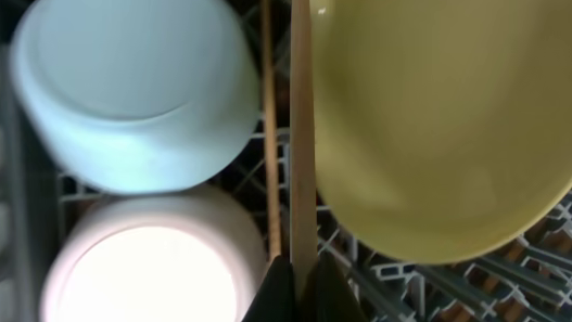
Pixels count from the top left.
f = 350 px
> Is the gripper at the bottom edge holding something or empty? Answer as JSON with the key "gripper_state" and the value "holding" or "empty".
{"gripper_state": "holding"}
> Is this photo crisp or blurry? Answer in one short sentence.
The photo is somewhat blurry.
> Need the farther of point (115, 98) and point (526, 297) from the camera.
point (526, 297)
> Of the yellow plate located at (464, 102) and the chopstick located at (301, 125), which has the smaller depth?
chopstick
> Say the depth of point (64, 67). Measure in cm. Digits only.
14.8
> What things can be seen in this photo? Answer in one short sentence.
A light blue bowl, a white round dish, a yellow plate, two thin wooden sticks, a dark rack or grid and black gripper tips are in view.
